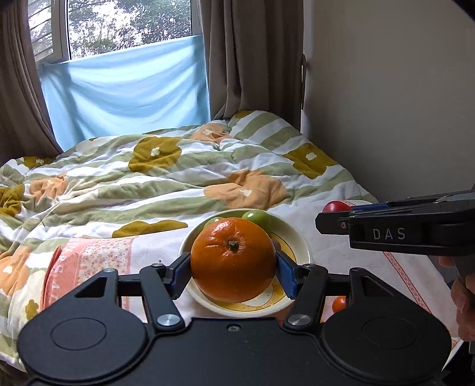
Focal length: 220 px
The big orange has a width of 2.0 in.
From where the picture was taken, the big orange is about 4.8 in away.
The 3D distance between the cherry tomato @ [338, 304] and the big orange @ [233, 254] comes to 8.8 in.
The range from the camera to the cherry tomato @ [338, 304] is 10.1 in.
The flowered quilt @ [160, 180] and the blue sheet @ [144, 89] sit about 33.4 in from each other.
